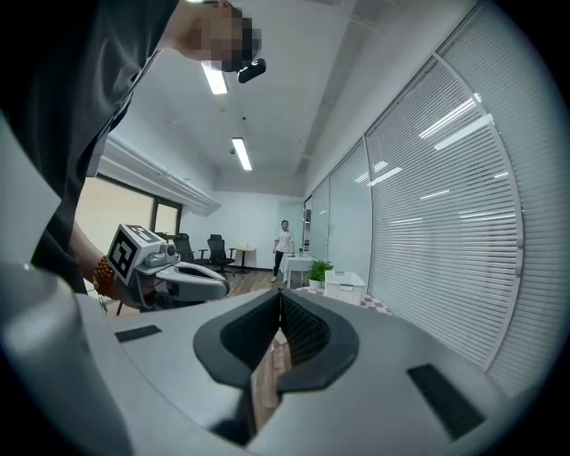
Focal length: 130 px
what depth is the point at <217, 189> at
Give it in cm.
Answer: About 442.2 centimetres
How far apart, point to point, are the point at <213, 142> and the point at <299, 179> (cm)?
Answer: About 299.7 centimetres
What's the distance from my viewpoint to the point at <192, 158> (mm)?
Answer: About 2961 millimetres
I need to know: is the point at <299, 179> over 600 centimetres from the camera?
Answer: Nope
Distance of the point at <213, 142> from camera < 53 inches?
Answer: Nope
